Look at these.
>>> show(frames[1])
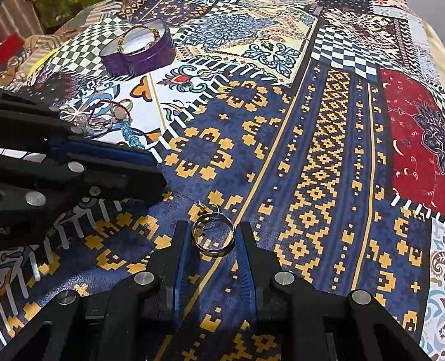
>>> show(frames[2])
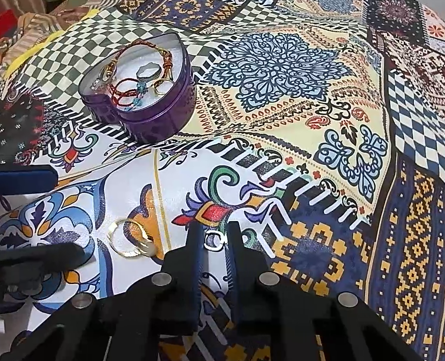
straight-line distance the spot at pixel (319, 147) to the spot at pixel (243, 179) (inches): 2.0
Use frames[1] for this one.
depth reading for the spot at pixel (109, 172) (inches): 4.3
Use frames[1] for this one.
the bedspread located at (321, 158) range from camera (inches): 6.5
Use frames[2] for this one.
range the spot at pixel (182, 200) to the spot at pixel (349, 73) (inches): 7.0
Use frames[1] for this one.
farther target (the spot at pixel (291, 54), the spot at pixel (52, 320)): spot at pixel (291, 54)
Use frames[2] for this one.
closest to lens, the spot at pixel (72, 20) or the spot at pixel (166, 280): spot at pixel (166, 280)
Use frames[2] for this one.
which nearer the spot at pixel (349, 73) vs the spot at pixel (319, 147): spot at pixel (319, 147)
